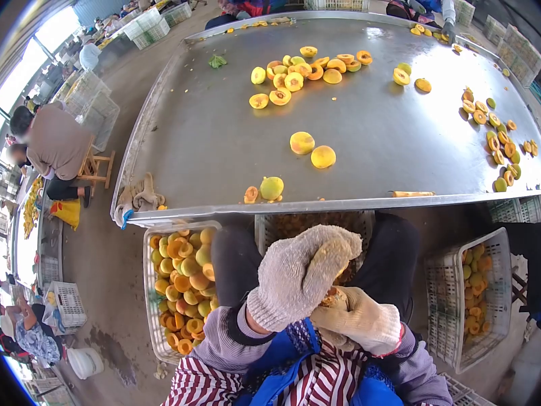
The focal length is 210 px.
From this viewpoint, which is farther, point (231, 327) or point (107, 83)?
point (107, 83)

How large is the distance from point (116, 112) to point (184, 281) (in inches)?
80.03

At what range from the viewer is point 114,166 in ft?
4.222

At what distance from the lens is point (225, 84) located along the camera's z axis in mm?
687

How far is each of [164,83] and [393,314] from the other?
1.158 metres

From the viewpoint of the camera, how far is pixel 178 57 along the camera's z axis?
0.872 metres

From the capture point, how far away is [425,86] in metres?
0.507

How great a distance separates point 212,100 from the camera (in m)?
0.671

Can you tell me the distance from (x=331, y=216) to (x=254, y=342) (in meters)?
0.698

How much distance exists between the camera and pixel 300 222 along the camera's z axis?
0.854 metres

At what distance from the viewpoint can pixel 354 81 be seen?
58.6cm

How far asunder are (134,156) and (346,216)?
901 millimetres

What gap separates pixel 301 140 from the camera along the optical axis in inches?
19.94

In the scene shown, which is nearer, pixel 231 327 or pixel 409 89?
pixel 231 327

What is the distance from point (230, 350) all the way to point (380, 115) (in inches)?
26.26

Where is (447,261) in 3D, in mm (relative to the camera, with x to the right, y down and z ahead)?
(667, 221, 548)

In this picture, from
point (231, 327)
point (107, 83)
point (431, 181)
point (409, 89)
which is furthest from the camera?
point (107, 83)

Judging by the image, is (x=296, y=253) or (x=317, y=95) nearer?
(x=296, y=253)

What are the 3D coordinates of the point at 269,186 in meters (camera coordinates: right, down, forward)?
(-0.003, -0.040, 0.505)

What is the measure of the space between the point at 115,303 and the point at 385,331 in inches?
59.96

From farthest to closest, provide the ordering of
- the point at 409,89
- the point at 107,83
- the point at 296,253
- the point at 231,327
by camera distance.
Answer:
1. the point at 107,83
2. the point at 409,89
3. the point at 231,327
4. the point at 296,253

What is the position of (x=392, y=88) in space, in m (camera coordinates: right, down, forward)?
(0.414, -0.401, 0.545)

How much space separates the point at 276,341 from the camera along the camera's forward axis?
1.069 ft
